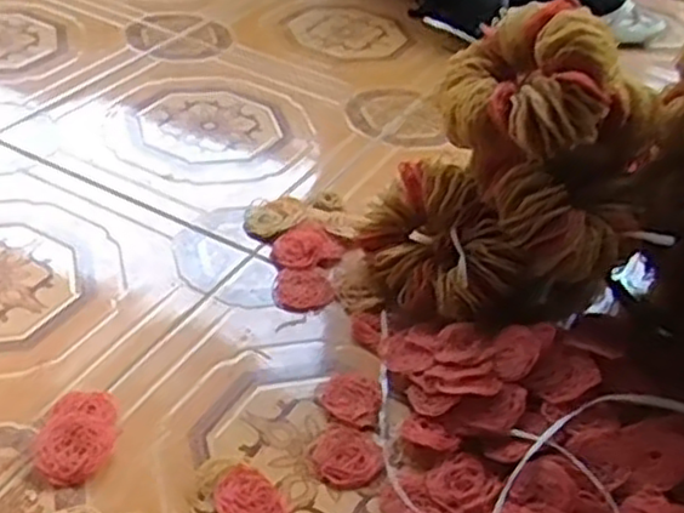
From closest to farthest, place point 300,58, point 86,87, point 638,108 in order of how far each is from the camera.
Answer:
point 638,108
point 86,87
point 300,58

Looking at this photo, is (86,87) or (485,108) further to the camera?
(86,87)

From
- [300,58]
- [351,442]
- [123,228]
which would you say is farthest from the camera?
[300,58]

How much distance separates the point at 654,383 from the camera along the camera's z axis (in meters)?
0.768

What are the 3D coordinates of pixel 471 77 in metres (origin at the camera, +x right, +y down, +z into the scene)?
(0.126, -0.176, 0.844)

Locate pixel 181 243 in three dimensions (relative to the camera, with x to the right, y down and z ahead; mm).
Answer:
(-180, -15, 953)

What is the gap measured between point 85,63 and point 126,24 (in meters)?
0.148

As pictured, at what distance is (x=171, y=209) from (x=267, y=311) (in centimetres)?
20.9

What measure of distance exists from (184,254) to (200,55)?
49.1 centimetres

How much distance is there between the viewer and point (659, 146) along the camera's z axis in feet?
2.855

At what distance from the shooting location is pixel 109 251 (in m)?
0.923

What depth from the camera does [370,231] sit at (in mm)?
921

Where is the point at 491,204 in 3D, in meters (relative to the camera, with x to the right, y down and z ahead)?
(0.146, -0.051, 0.842)

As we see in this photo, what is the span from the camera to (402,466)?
0.730 meters

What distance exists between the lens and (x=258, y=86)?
1.251 metres

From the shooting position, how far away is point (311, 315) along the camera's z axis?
87.7 centimetres

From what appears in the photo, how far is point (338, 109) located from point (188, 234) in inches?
14.68

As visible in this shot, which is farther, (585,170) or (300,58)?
(300,58)

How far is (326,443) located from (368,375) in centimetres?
9.4

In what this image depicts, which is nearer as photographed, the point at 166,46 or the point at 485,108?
the point at 485,108

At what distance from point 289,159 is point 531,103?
0.464m

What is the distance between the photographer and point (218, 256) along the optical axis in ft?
3.063

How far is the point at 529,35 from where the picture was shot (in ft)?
2.730
